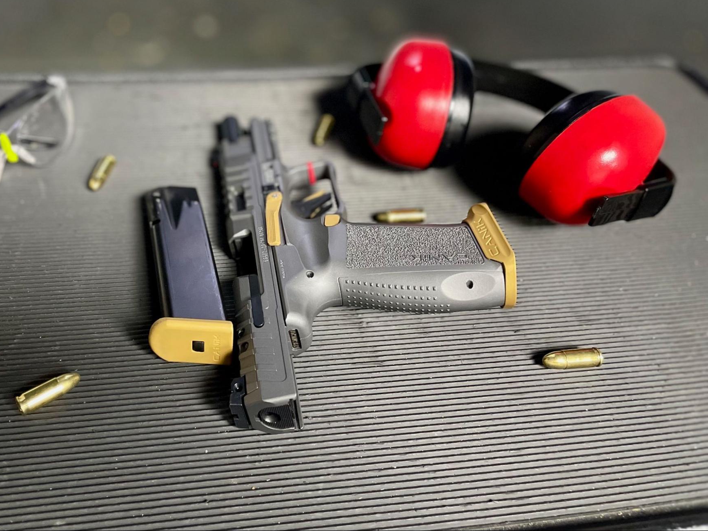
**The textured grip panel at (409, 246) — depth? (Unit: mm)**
435 millimetres

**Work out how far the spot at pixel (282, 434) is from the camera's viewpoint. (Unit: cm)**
40.6 centimetres

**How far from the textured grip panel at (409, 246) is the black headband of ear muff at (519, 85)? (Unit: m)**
0.153 metres

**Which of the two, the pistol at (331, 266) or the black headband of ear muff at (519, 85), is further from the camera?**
the black headband of ear muff

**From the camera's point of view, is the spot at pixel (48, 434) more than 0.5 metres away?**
no

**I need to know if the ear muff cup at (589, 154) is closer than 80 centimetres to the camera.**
yes

